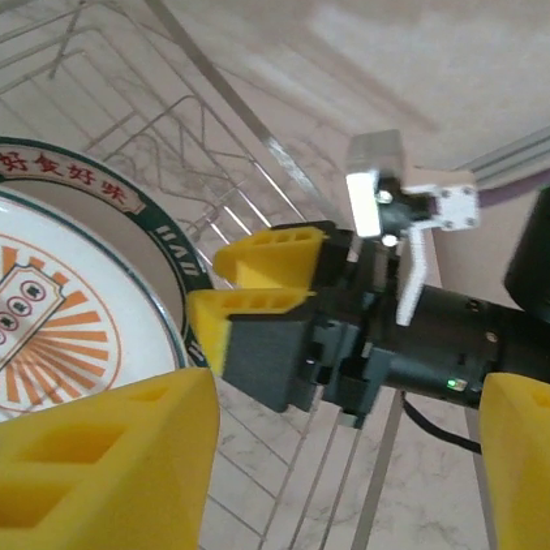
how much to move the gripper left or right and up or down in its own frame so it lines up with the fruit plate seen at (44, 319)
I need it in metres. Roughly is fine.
left 0.15 m; down 0.08 m
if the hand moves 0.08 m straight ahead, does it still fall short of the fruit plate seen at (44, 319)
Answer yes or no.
yes
